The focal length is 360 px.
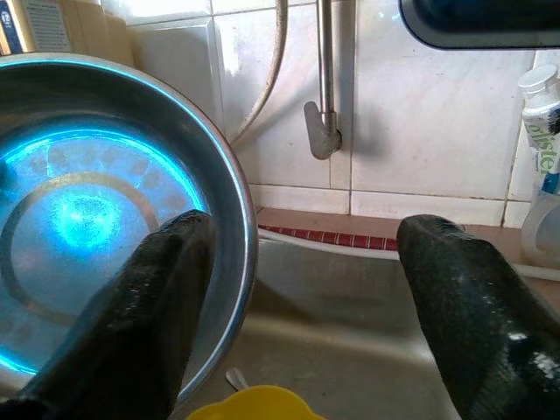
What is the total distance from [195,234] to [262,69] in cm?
44.0

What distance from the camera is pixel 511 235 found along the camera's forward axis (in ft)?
1.362

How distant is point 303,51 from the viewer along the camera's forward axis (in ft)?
1.485

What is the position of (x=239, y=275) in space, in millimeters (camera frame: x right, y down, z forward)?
(-17, 30, 147)

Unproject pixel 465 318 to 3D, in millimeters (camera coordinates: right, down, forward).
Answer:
(34, 21, 64)

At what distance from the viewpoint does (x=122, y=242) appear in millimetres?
167

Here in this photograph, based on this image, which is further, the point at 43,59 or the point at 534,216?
the point at 534,216

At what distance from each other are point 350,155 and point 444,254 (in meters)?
0.415

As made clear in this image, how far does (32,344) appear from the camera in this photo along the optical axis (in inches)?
6.16

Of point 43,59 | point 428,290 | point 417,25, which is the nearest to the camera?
point 428,290

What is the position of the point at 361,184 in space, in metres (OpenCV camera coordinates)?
(0.112, -0.027, 0.485)

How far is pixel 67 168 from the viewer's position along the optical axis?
16.7 cm

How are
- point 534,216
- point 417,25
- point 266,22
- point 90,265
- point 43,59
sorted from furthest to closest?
point 266,22 > point 417,25 > point 534,216 > point 90,265 > point 43,59

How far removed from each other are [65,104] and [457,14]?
36.8 cm

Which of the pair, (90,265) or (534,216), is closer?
(90,265)

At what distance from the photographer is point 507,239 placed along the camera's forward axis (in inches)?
16.10

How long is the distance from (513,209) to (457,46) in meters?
0.206

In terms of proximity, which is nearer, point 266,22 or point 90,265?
point 90,265

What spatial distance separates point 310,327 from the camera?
481 mm

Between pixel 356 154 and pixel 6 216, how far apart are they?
1.290 feet

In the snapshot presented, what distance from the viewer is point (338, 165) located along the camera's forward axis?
0.488 m

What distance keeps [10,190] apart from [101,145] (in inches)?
1.82

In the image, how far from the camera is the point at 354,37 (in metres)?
0.426
